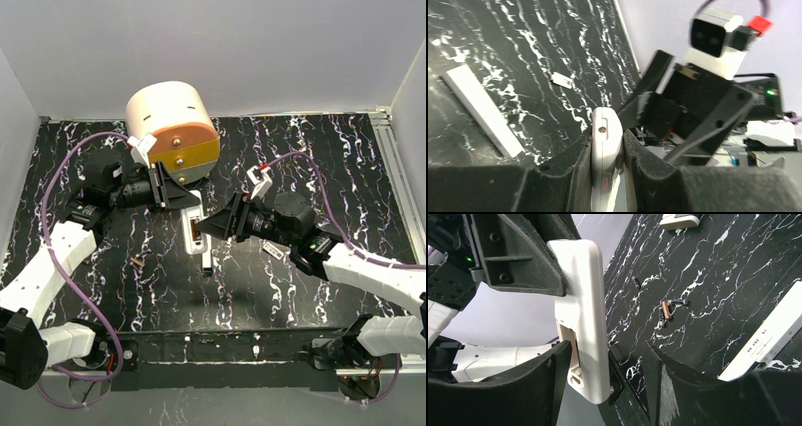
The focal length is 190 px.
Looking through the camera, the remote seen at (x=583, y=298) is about 12cm away.
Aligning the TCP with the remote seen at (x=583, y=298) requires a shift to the left.
